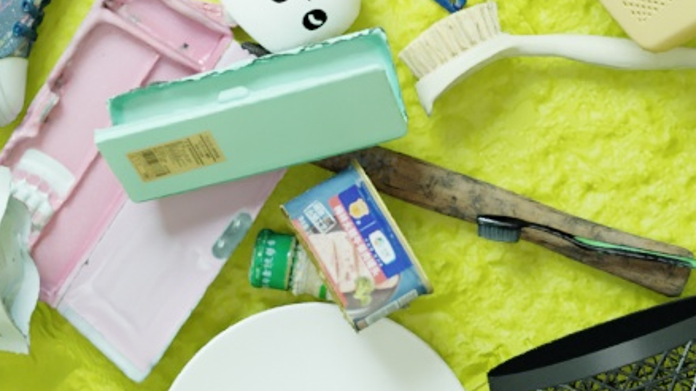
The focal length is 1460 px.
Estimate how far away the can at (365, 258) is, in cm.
93.7
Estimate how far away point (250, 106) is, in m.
0.861
